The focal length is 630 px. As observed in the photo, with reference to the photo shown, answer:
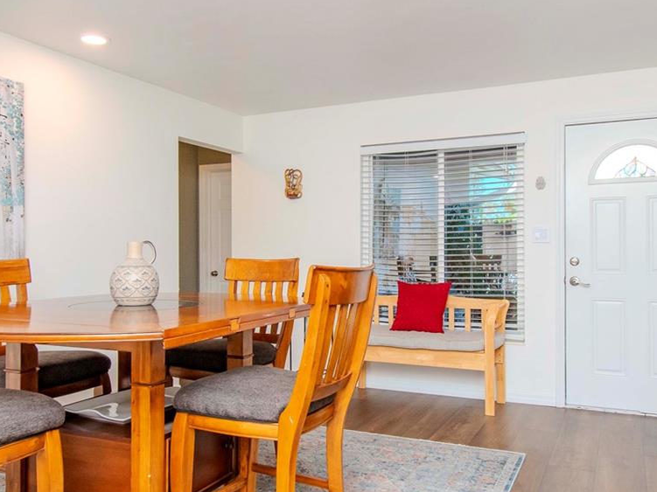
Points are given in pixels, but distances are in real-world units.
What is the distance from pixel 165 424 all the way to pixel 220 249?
4.20m

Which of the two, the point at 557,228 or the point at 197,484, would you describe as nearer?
the point at 197,484

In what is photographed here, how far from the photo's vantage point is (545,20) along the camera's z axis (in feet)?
10.6

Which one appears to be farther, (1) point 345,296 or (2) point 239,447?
(2) point 239,447

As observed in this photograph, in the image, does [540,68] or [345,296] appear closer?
[345,296]

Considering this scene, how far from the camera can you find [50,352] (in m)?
2.93

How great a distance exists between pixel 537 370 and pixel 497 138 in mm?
1697

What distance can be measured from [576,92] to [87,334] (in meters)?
3.82

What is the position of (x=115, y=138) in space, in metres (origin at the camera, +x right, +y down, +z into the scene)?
(-1.41, -0.71, 4.12)

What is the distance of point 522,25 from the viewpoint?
3.32m

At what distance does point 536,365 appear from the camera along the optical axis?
14.6 ft

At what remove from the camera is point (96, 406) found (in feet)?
7.58

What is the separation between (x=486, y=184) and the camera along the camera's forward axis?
4.66 m

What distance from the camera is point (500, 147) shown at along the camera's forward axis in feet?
15.1

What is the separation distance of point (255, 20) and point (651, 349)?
325 centimetres

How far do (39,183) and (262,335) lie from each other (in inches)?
61.3

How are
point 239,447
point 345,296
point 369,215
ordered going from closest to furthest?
point 345,296
point 239,447
point 369,215

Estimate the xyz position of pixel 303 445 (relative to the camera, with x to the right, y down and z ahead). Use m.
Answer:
(-0.14, 1.10, 3.42)

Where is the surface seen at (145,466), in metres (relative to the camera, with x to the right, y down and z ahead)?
(-0.55, 0.66, 1.87)

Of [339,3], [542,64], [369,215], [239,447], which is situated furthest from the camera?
[369,215]

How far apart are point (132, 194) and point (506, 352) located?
286 centimetres

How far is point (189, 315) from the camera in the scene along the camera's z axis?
6.82 ft

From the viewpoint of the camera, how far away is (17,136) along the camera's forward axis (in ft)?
11.2
